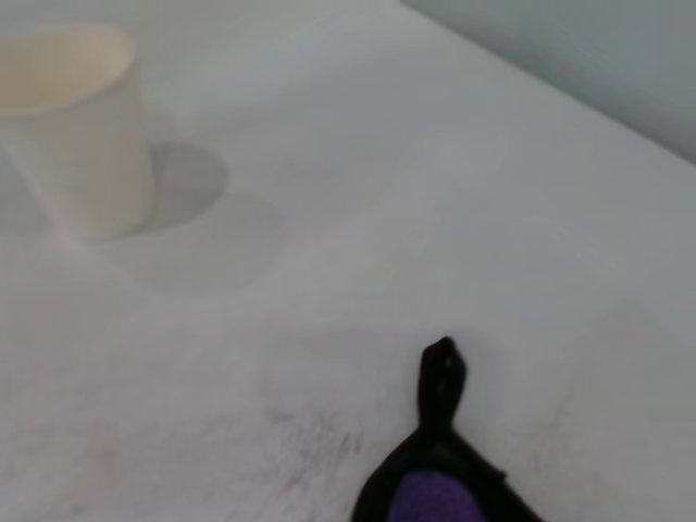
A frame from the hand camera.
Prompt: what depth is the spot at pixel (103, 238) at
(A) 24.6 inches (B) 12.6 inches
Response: (B)

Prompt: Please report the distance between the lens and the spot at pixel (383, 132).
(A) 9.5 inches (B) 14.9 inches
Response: (B)

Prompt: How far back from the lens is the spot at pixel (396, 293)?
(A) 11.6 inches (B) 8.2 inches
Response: (A)

